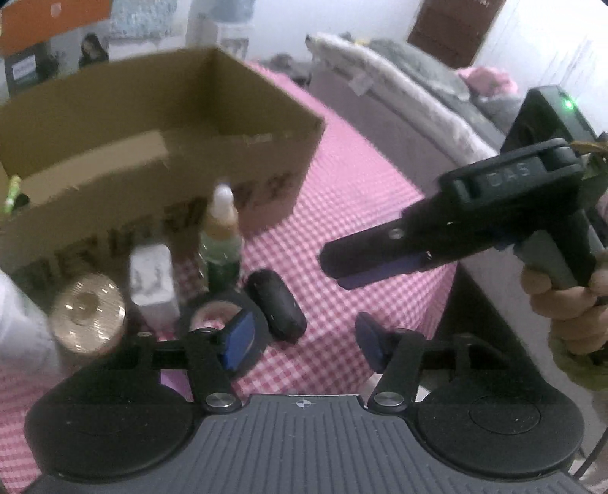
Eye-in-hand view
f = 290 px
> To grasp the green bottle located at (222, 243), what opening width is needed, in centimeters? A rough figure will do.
About 3 cm.
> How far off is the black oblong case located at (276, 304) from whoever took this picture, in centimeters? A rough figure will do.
Somewhere near 16 cm.
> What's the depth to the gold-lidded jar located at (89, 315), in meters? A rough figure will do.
0.13 m.
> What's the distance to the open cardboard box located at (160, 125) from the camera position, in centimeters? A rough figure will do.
Its depth is about 30 cm.
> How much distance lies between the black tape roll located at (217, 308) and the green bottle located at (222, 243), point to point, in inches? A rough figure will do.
Roughly 2 in.
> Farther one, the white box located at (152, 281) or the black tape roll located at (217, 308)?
It's the black tape roll.
